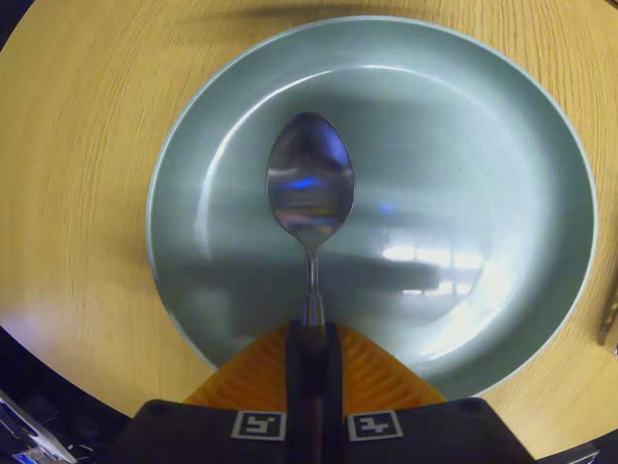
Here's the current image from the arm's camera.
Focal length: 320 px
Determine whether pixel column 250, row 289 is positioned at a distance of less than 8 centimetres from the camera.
No.
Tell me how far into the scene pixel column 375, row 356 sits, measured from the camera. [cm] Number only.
11.0
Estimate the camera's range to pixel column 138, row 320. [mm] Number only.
180
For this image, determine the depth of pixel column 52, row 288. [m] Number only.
0.195
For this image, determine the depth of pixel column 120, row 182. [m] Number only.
0.171
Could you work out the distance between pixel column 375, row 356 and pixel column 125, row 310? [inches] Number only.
6.3
